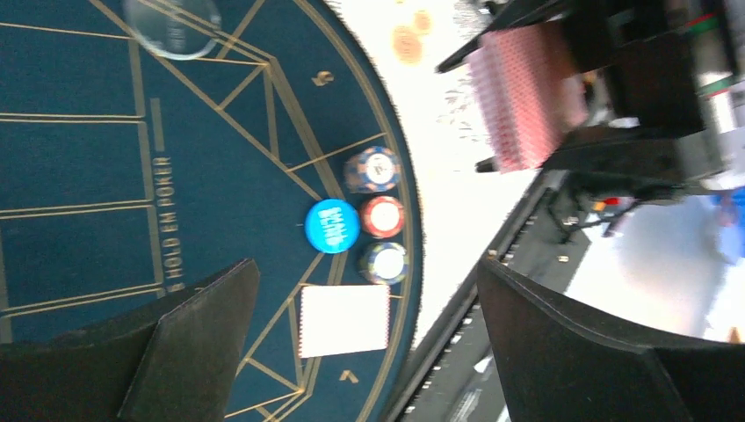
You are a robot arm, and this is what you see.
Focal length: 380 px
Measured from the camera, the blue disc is 0.35 m away.
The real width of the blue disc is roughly 0.05 m.
